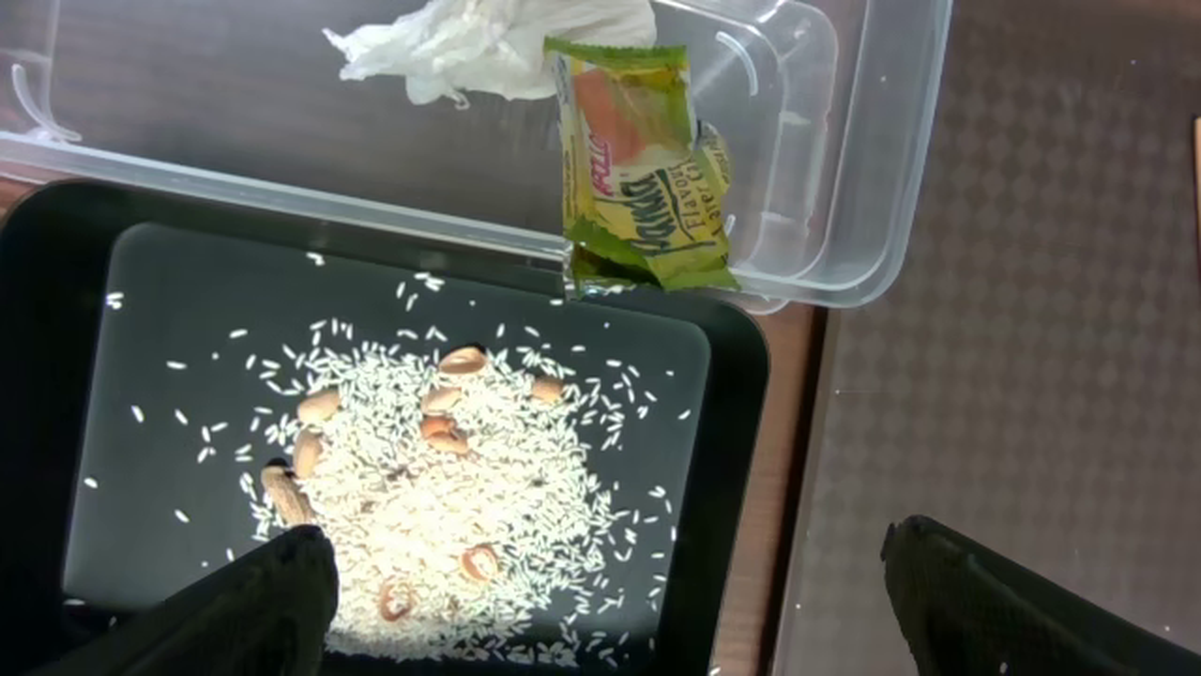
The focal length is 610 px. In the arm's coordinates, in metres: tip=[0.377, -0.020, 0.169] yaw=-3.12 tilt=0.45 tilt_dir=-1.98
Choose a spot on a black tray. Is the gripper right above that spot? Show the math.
Black tray: pixel (77, 228)
Going straight down, the gripper lands at: (522, 397)
Error right in the image ≈ -0.159 m
Error up in the image ≈ 0.065 m
Image right, in the arm's axes = (cos(yaw), sin(yaw)) = (cos(-3.12), sin(-3.12)) = (-1.000, -0.022)
Image up, in the arm's axes = (-sin(yaw), cos(yaw)) = (0.022, -1.000)
Move = error right × image right + error up × image up = -0.159 × (-1.000, -0.022) + 0.065 × (0.022, -1.000) = (0.160, -0.062) m
New position = tip + move = (0.377, -0.020) + (0.160, -0.062) = (0.537, -0.082) m
Length of the move = √(0.160² + (-0.062)²) = 0.172 m
Lined up (within 0.02 m)? 0.172 ≥ 0.02, so no
